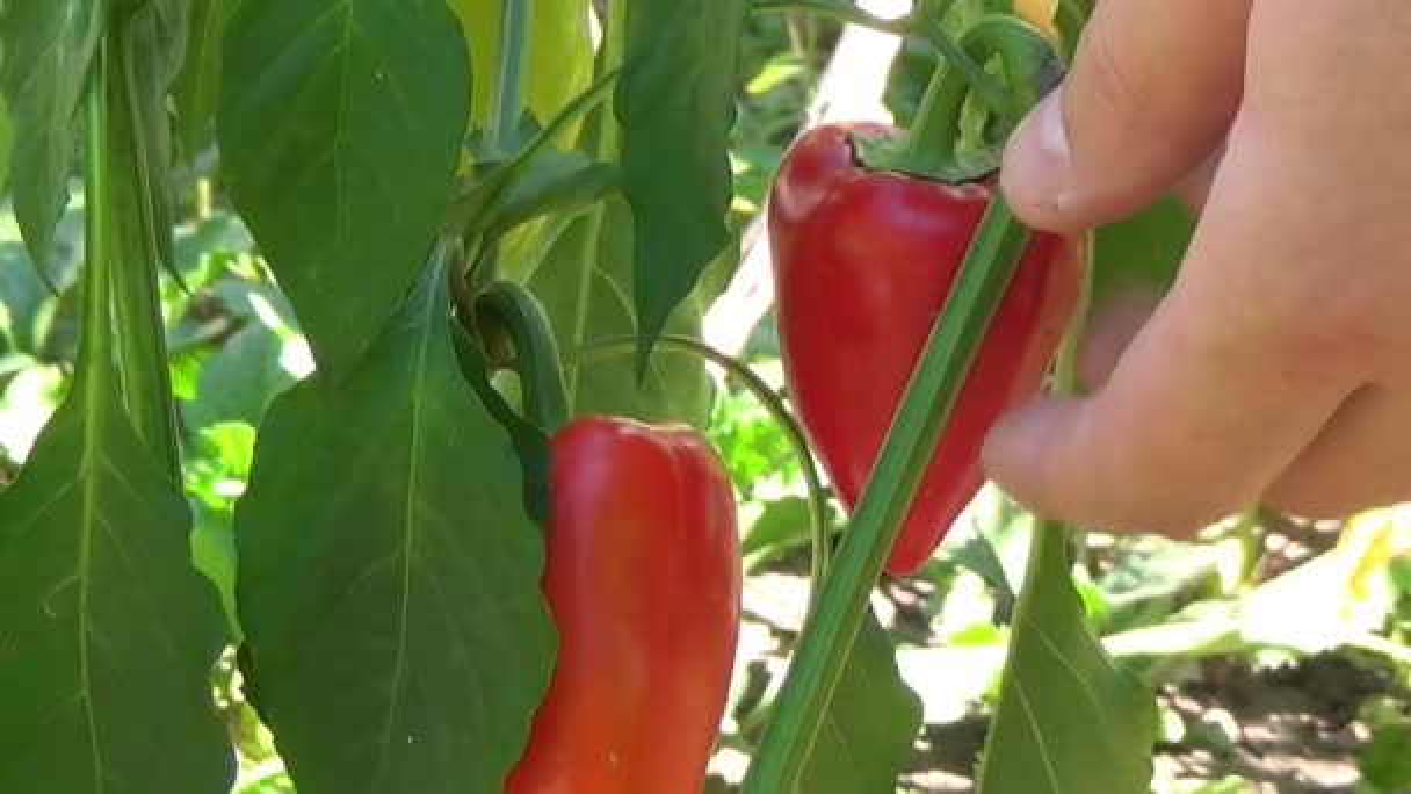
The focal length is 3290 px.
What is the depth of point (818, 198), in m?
0.640
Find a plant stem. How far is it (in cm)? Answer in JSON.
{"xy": [135, 258], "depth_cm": 57.9}
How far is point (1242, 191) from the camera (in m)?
0.472
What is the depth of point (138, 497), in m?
0.568
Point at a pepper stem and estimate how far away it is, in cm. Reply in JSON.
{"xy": [778, 416], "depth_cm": 67.1}
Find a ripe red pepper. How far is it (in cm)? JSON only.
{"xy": [889, 314], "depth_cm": 62.6}
